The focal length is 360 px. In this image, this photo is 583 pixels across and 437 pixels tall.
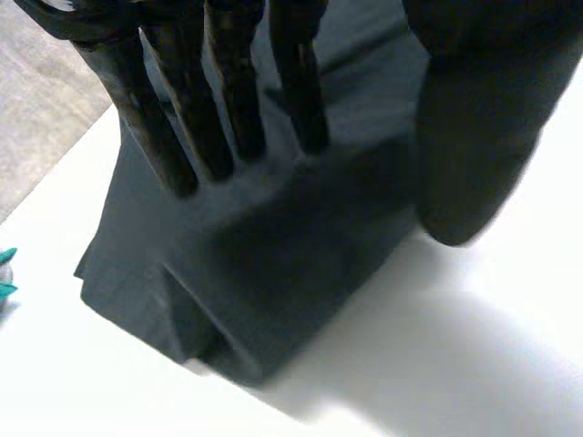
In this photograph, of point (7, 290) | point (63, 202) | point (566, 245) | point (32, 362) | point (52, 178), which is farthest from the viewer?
point (52, 178)

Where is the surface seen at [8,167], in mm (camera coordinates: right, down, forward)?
(-490, -94, 612)

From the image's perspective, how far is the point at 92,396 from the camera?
21.7 centimetres

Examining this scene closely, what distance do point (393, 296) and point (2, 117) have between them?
28.09 inches

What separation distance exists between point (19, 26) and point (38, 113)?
0.450ft

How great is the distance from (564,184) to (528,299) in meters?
0.06

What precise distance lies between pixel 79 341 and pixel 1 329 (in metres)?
0.13

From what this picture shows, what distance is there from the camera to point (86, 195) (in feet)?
1.41

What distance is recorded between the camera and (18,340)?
0.30 metres

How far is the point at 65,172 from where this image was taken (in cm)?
57.3

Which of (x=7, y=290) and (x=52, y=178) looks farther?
(x=52, y=178)

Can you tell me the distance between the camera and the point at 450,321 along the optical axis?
15.6cm

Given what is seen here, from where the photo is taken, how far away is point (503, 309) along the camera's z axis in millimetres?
151

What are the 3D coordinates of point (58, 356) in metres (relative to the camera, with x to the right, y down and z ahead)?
(-0.169, 0.098, 0.257)

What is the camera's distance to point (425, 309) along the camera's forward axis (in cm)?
16.4

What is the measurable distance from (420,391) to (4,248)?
0.57 metres

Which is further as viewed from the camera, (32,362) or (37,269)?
(37,269)

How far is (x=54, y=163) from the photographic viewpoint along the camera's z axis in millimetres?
655

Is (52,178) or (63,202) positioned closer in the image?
(63,202)

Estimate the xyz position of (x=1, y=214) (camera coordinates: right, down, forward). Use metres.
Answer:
(-0.507, -0.013, 0.618)

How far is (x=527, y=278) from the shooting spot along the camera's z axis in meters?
0.15

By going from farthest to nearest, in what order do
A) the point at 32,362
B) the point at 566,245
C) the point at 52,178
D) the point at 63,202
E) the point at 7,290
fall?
the point at 52,178, the point at 63,202, the point at 7,290, the point at 32,362, the point at 566,245

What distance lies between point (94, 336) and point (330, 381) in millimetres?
180
